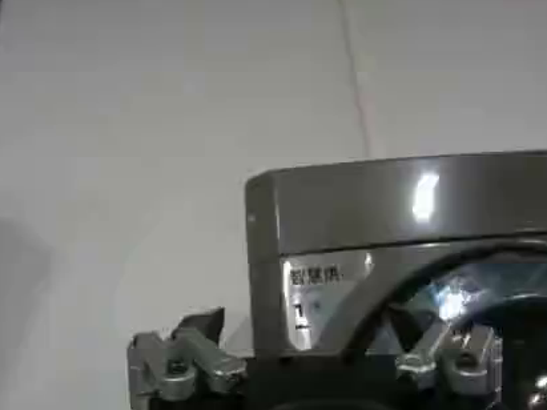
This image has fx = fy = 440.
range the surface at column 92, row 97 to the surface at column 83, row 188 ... 16.5 in
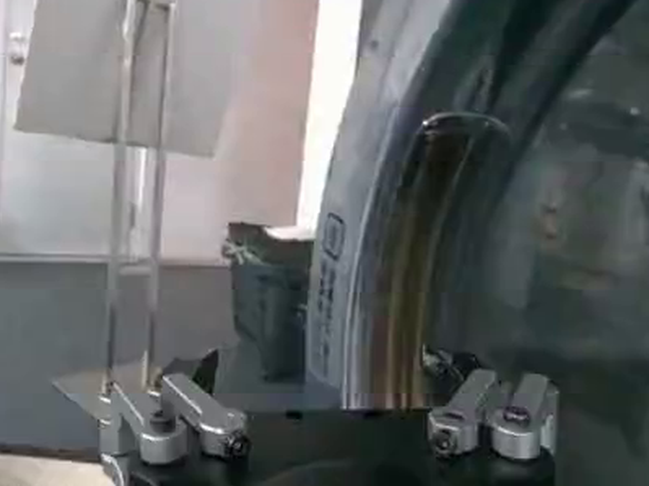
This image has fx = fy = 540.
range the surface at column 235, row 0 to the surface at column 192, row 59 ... 8.0 in
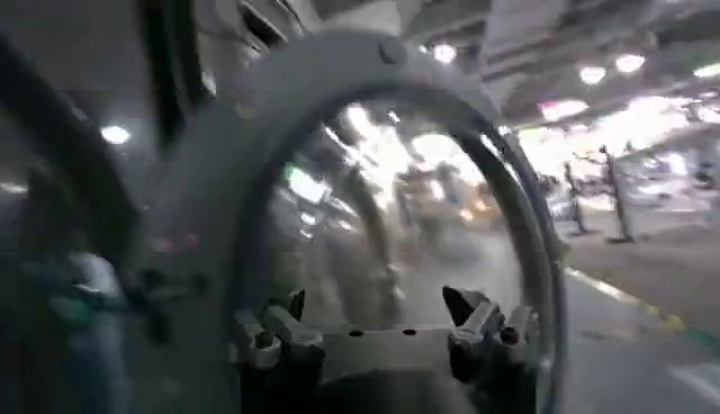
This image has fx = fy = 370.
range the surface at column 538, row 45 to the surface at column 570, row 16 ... 25.1 in
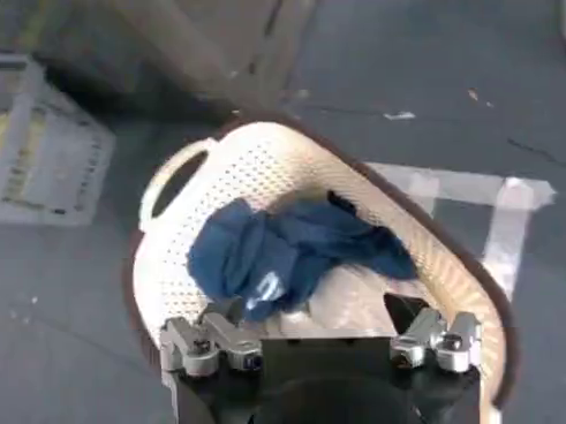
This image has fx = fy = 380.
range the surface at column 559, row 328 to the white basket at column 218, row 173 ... 15.7 in
